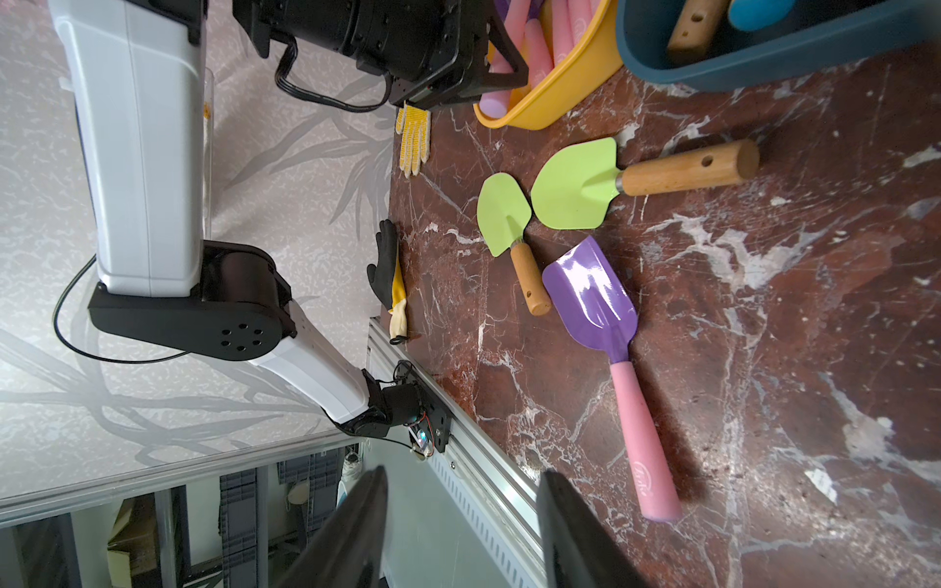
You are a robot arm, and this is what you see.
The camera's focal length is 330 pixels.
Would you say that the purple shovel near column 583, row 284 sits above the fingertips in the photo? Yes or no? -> Yes.
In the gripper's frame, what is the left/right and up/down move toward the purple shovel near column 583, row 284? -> To center the purple shovel near column 583, row 284 on the tool axis, the gripper moves 108 millimeters right and 35 millimeters down.
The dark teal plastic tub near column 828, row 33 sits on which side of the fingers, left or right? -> Measured against the claw, the dark teal plastic tub lies right.
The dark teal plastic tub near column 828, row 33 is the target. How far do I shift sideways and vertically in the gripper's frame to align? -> The sideways and vertical offset from the gripper's axis to the dark teal plastic tub near column 828, row 33 is 148 millimeters right and 117 millimeters up.
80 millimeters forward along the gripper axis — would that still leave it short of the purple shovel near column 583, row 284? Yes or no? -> yes
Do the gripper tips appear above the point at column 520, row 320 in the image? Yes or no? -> No.
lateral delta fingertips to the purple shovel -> The lateral shift required before the jaws line up with the purple shovel is 108 millimeters right.
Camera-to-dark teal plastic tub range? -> Along the camera's viewing axis, the dark teal plastic tub is 134 millimeters out.
